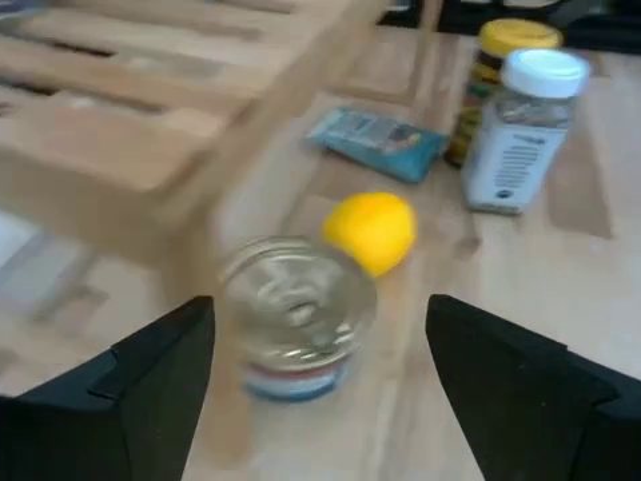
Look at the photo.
Q: Ignoring left and right, is the silver round tin near column 295, row 314 up or down from the lemon in the picture?
A: down
Q: The lemon narrower than 30mm? (Y/N)
A: N
